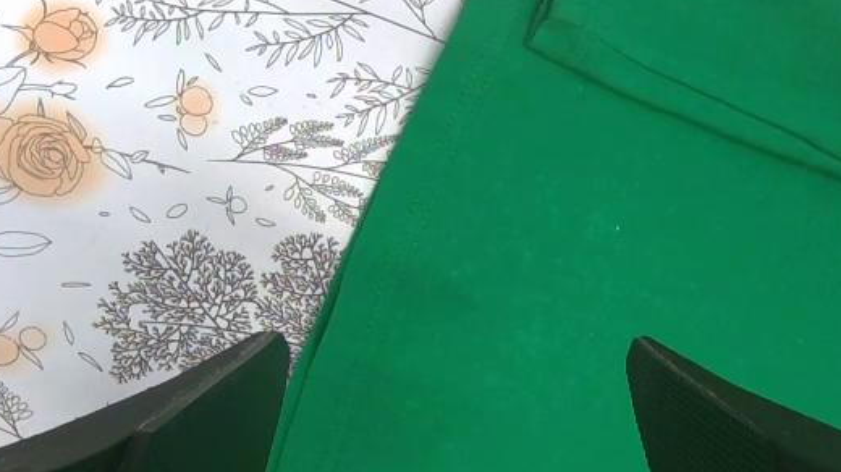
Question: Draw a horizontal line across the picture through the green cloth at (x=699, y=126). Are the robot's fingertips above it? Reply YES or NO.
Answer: NO.

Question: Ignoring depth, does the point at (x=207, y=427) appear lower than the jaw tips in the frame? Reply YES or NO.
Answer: YES.

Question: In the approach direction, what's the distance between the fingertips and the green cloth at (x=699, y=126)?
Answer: 11.5 cm from the fingertips.

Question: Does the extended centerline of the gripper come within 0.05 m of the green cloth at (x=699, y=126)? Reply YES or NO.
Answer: NO

